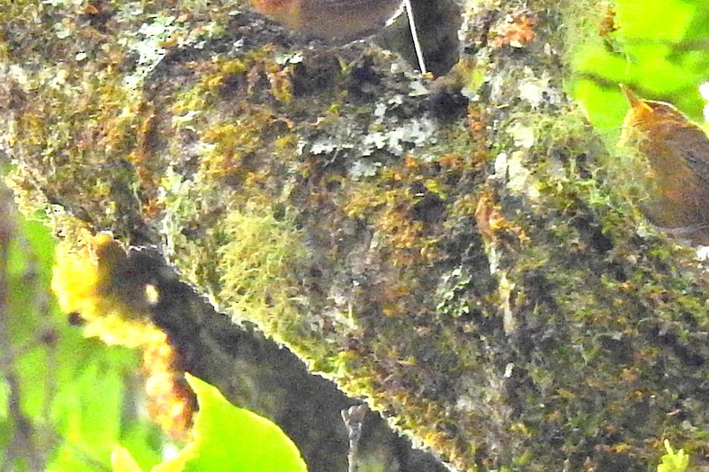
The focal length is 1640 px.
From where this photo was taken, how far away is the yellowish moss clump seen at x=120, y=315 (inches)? 31.2 in or so.
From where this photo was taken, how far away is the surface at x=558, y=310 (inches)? 23.1 in or so.
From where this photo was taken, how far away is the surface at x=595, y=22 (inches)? 27.5 in or so.
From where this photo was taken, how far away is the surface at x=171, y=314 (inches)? 31.1 in or so.
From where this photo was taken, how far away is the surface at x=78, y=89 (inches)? 25.8 in or so.
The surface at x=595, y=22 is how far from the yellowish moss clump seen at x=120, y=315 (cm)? My estimate is 27.8 cm.
